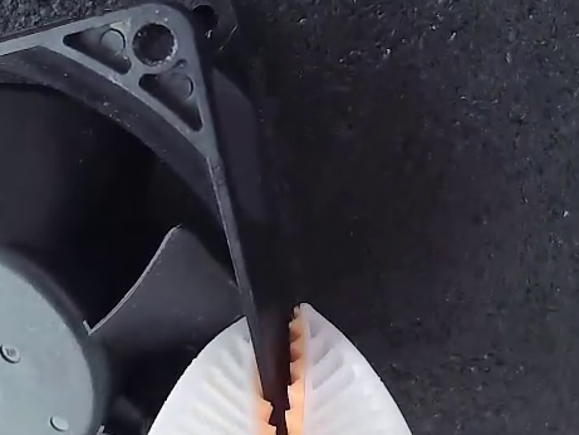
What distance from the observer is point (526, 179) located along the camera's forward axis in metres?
0.113

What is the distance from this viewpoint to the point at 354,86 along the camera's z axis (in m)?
0.109

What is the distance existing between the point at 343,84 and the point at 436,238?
32 millimetres

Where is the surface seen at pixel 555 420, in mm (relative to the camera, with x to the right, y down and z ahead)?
(58, 44, 134)

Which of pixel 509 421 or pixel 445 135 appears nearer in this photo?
pixel 445 135

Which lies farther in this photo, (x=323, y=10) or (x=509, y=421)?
(x=509, y=421)

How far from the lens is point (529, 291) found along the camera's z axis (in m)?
0.122

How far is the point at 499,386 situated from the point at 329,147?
0.200ft

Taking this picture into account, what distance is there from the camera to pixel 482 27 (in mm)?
104

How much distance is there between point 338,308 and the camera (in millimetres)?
126

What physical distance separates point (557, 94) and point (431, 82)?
0.88 inches

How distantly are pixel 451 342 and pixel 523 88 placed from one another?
0.164ft

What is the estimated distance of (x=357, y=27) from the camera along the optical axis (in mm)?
105

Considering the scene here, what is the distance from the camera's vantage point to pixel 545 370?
0.423ft

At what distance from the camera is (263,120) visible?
0.113 m

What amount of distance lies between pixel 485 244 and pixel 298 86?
0.043m

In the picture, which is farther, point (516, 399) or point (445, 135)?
point (516, 399)

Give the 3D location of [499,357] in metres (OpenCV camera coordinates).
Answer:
(0.041, 0.028, 0.128)

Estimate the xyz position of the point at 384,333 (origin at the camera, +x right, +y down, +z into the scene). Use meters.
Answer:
(0.018, 0.022, 0.128)

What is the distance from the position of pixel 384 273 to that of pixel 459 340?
2.1 centimetres

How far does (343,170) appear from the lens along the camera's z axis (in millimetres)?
115
